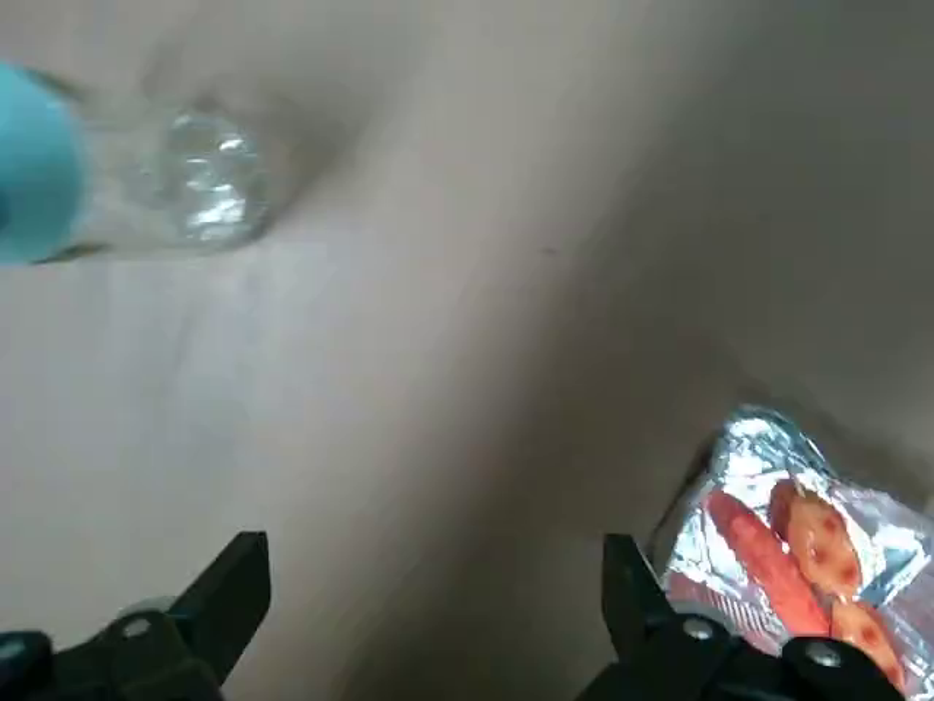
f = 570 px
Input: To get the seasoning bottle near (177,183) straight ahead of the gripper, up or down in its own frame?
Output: up
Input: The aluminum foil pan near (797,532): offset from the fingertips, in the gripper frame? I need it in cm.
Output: 22.3 to the right, 9.2 down, 21.2 forward
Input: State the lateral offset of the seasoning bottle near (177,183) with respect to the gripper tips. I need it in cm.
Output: 17.0 to the left
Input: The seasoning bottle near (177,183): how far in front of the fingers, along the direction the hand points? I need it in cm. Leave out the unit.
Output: 19.6
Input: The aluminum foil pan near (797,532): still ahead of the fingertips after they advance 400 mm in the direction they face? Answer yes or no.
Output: no
